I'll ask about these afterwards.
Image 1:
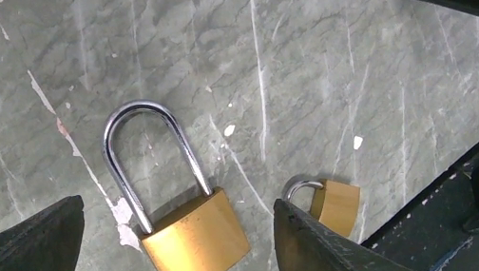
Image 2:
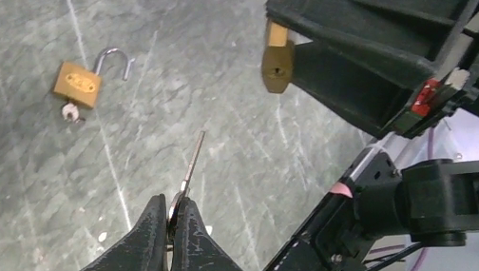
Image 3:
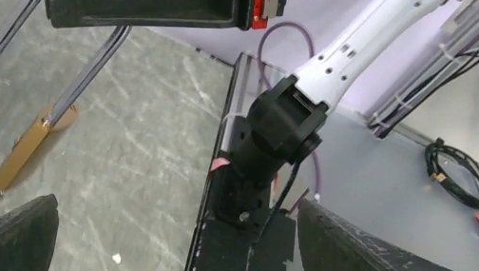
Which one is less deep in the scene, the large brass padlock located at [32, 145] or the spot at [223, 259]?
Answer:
The large brass padlock located at [32, 145]
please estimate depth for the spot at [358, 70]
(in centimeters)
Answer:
47.8cm
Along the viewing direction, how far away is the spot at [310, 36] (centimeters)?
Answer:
76.1cm
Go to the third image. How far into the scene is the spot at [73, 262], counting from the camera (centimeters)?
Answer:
37.8cm
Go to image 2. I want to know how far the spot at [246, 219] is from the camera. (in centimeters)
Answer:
42.9cm
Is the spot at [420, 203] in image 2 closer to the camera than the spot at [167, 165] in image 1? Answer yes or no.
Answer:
No
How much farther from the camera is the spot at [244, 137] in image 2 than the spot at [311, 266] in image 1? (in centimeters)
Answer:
35.5cm
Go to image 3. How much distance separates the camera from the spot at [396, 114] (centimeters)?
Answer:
79.9cm
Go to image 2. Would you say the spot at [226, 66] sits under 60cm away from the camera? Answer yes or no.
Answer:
Yes
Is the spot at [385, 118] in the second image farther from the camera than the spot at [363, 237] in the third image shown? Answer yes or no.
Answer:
Yes
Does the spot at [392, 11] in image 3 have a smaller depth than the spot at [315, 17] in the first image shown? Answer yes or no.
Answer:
No
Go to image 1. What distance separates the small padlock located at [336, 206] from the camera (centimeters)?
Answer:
28.7cm
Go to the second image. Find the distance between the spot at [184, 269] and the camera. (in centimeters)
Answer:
8.0cm
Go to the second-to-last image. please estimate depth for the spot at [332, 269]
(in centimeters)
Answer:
47.2cm
